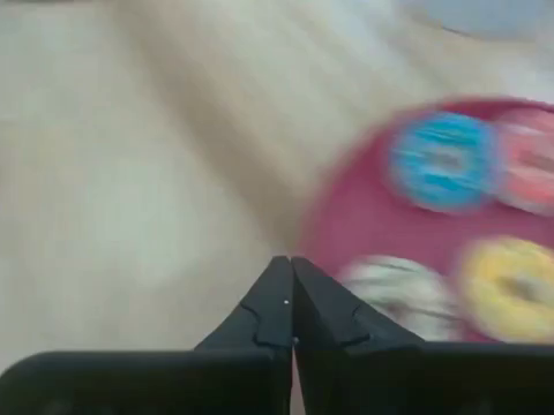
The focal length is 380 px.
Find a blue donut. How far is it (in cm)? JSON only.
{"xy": [444, 151], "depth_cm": 17.9}
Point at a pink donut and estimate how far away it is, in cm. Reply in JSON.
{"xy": [552, 149], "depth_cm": 17.9}
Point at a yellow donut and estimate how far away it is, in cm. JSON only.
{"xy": [526, 292], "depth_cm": 16.1}
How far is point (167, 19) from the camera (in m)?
0.255
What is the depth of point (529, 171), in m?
0.177
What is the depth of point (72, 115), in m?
0.231
